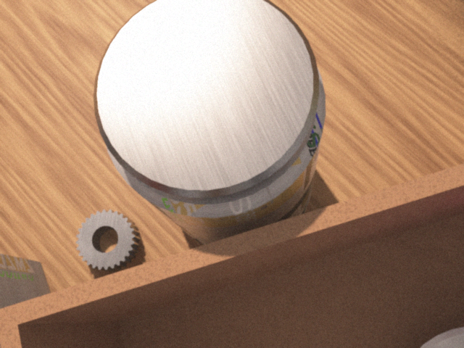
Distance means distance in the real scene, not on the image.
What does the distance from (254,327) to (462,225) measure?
0.125 m

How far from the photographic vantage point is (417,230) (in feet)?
0.978

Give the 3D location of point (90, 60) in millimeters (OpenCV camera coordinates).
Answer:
(-90, -72, 347)

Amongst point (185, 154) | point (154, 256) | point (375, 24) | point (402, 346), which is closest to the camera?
point (185, 154)

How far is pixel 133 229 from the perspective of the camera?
0.303m

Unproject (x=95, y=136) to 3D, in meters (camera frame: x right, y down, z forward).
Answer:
(-0.083, -0.023, 0.334)

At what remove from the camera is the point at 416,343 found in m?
0.284

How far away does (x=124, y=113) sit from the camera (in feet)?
0.593

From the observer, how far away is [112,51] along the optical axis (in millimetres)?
187

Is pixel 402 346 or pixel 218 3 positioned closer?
pixel 218 3

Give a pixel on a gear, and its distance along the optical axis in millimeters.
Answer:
(94, 235), 308 millimeters

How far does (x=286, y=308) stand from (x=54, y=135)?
174 millimetres

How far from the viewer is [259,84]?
0.179m

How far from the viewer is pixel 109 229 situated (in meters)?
0.318

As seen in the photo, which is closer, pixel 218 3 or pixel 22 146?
pixel 218 3

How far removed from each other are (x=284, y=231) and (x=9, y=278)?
156mm

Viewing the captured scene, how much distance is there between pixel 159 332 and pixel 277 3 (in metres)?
0.210

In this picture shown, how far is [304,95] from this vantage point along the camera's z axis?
176 mm
